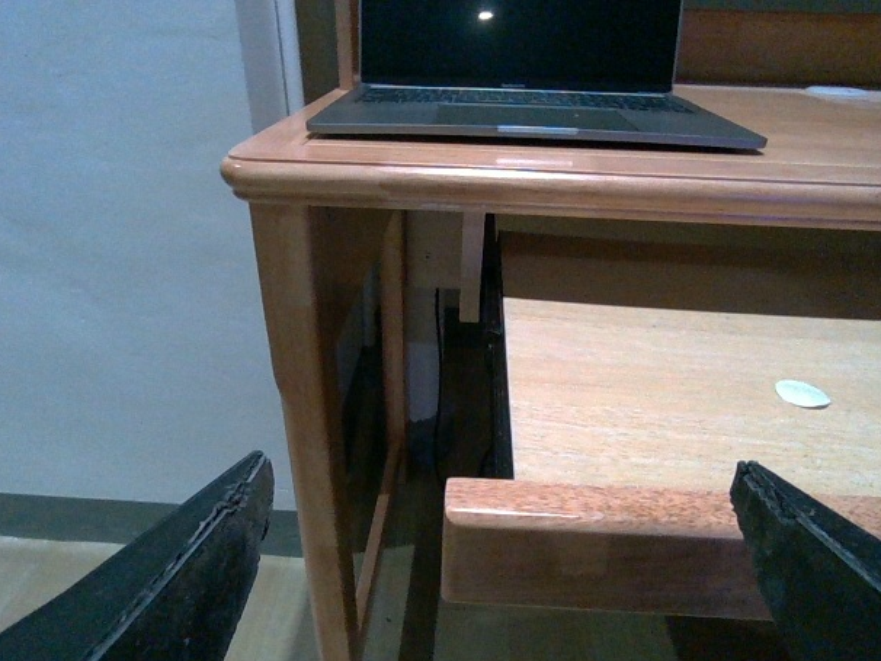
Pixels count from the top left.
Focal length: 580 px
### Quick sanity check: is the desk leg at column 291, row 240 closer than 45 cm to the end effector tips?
Yes

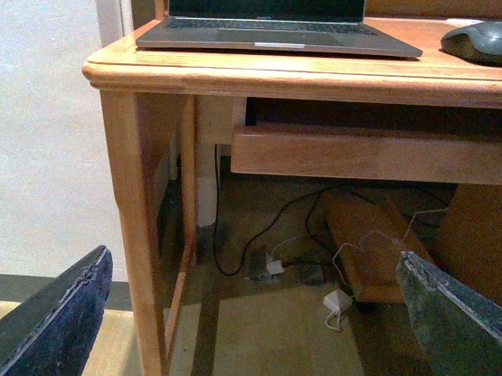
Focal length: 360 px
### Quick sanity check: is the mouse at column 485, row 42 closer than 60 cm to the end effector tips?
Yes

